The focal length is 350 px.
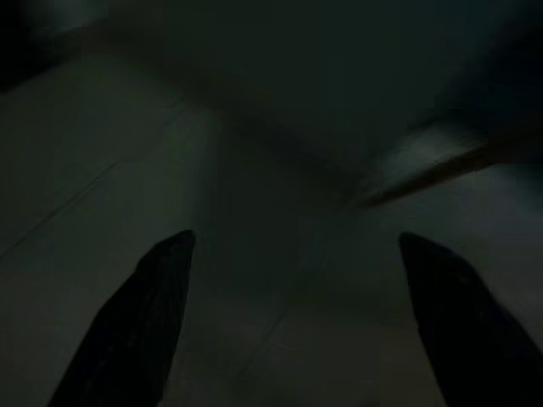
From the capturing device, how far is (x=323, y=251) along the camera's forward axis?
0.846m

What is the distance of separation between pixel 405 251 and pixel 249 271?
2.399ft

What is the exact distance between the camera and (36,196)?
811mm

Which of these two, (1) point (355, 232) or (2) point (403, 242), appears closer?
(2) point (403, 242)

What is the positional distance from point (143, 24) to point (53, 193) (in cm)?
55.9

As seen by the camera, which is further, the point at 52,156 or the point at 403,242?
the point at 52,156

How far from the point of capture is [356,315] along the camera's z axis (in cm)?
81.6

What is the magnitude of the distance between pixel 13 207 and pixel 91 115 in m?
0.297

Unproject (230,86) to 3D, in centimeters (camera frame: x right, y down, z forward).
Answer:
(-13.8, -34.0, 101.1)

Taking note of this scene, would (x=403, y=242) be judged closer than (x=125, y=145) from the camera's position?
Yes

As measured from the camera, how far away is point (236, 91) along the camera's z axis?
1.009 metres

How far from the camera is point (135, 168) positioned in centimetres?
86.1

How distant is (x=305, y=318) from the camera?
810 millimetres

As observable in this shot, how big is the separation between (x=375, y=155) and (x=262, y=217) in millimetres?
359

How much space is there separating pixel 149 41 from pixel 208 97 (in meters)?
0.247

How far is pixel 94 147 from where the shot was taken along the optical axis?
871mm

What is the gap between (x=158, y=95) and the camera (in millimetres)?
1010

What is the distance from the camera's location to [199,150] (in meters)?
0.917

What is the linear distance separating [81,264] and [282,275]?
18.38 inches

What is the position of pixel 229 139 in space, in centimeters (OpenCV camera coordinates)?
(-13.2, -17.5, 95.5)

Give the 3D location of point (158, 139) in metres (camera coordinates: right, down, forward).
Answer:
(-0.316, -0.168, 0.914)
